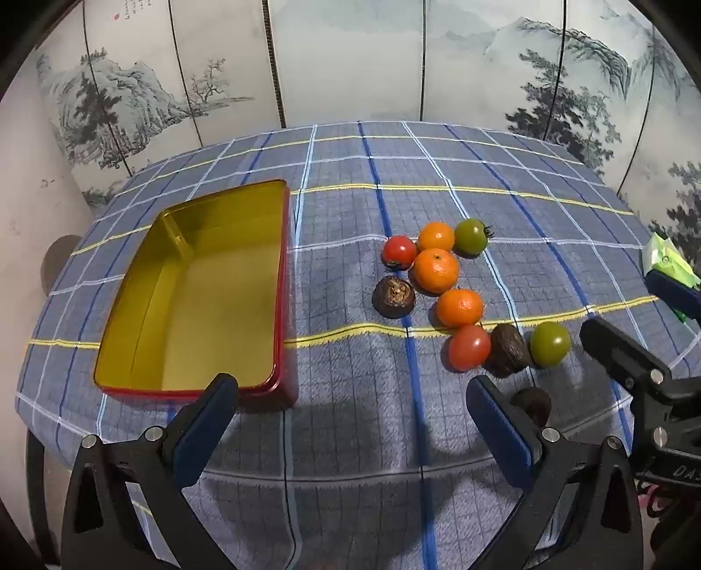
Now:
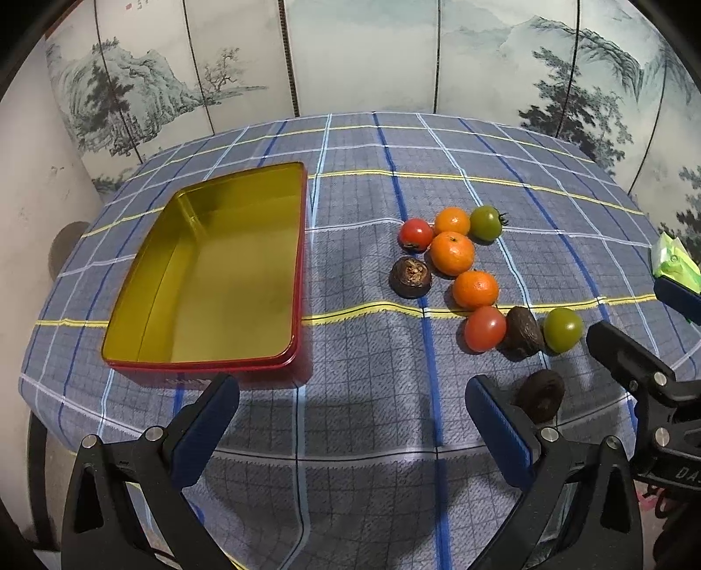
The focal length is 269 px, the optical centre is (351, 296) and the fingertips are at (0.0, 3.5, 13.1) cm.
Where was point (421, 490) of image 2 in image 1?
[406, 509]
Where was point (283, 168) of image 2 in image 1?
[264, 187]
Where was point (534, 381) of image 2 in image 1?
[520, 399]
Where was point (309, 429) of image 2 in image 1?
[296, 451]
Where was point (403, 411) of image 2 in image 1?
[387, 434]
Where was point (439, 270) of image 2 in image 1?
[423, 288]
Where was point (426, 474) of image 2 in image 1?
[411, 494]
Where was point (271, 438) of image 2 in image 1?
[260, 460]
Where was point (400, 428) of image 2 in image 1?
[384, 450]
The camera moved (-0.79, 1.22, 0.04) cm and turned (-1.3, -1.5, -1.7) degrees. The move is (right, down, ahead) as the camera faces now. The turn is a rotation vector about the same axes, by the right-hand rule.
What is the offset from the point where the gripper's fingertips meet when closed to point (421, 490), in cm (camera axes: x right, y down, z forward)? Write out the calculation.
Match in image 1: (406, 509)
Lens distortion: too large to triangulate
Depth by eye ≈ 12.6 cm
Right of the camera ≈ 4.2 cm
Down from the camera ≈ 11.5 cm
Offset = (right, down, depth) − fingertips = (4.2, 11.5, 12.6) − (0.0, 3.5, 13.1) = (4.2, 8.0, -0.5) cm
If I closed now, would that point be between the fingertips? no
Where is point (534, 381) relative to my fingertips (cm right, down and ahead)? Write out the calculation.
Match in image 1: (520, 399)
Lens distortion: too large to triangulate
Depth by eye ≈ 14.3 cm
Right of the camera ≈ 12.2 cm
Down from the camera ≈ 5.6 cm
Offset = (right, down, depth) − fingertips = (12.2, 5.6, 14.3) − (0.0, 3.5, 13.1) = (12.2, 2.1, 1.2) cm
If I closed now, would that point be between the fingertips? no
